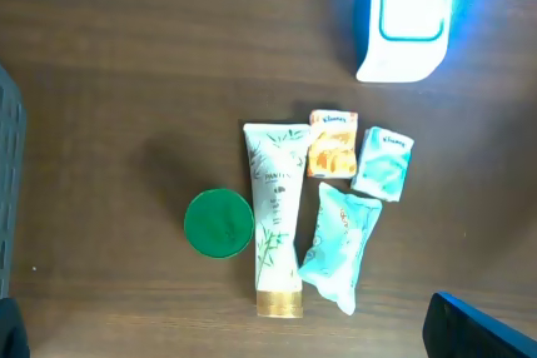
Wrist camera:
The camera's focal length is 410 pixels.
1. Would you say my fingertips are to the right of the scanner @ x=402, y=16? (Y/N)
N
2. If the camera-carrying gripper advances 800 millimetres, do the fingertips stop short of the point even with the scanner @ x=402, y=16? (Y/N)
N
